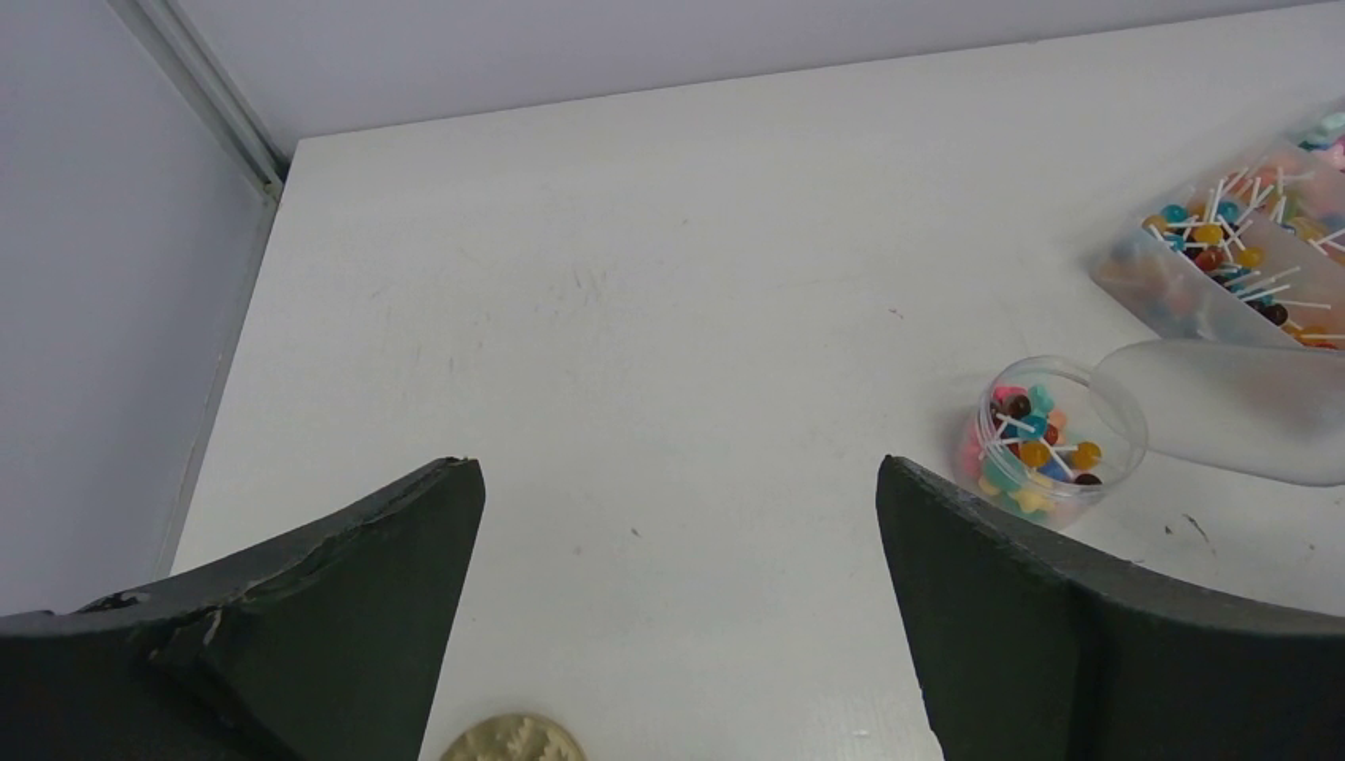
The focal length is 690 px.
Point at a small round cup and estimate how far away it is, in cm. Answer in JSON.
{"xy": [1039, 395], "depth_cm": 39.4}
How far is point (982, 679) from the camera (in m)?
0.096
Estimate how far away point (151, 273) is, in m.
0.516
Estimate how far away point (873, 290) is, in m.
0.495
